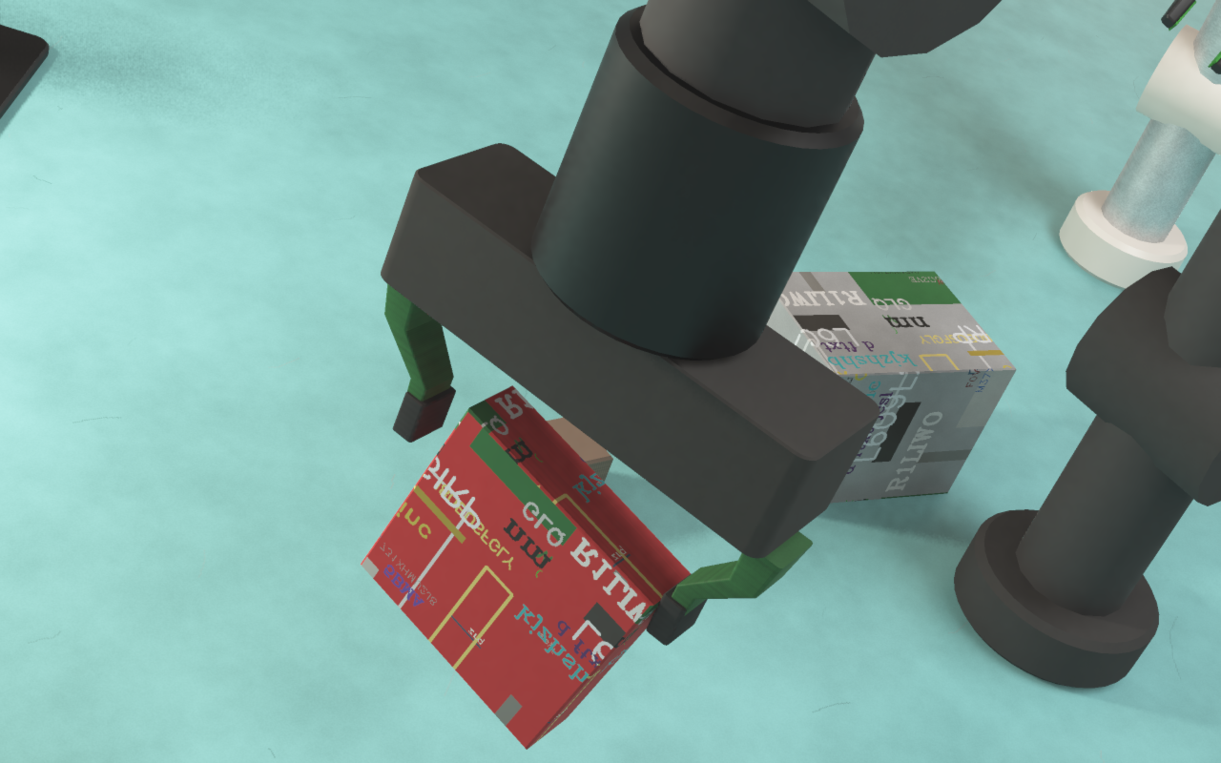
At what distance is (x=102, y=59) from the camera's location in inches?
45.06

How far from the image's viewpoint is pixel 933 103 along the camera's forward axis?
147.9 cm

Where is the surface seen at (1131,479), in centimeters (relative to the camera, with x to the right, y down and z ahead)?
(25.9, 4.9, 89.5)

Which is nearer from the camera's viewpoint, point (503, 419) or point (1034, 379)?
point (503, 419)

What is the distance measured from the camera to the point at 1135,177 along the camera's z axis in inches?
51.13

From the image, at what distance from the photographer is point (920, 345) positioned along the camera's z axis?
987 mm

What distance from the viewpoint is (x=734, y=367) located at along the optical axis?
52.4cm

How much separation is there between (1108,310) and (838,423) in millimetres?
407

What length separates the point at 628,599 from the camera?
0.57 m

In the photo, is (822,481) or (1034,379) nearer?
(822,481)

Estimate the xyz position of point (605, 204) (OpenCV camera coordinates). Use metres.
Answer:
(-0.001, -0.049, 0.495)

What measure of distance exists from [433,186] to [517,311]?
4.6 centimetres

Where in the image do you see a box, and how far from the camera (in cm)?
(521, 566), 58.7 cm

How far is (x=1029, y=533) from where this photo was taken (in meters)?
0.96

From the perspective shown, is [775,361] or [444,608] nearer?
[775,361]

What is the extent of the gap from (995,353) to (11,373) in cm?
52.4

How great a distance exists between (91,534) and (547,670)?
0.32 meters

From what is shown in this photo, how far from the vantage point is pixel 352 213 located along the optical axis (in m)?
1.09
